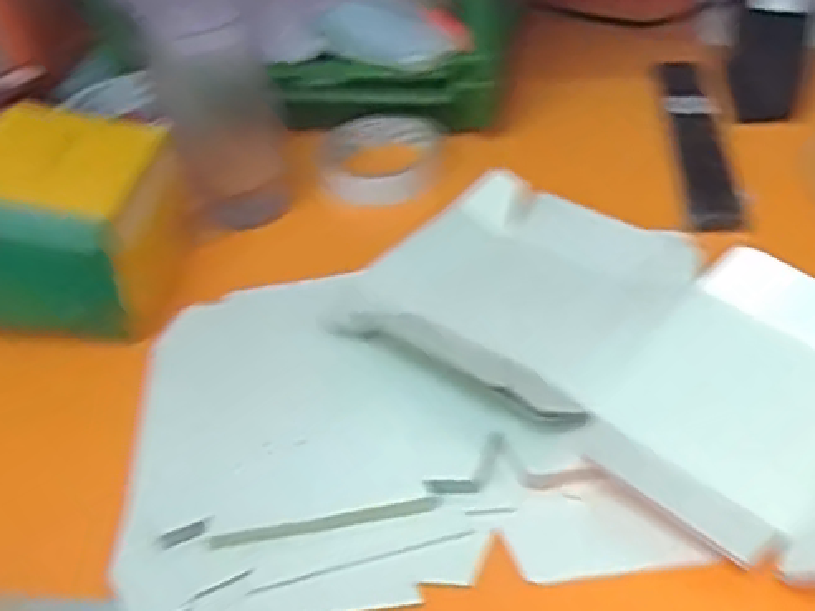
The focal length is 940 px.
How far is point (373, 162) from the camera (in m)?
0.67
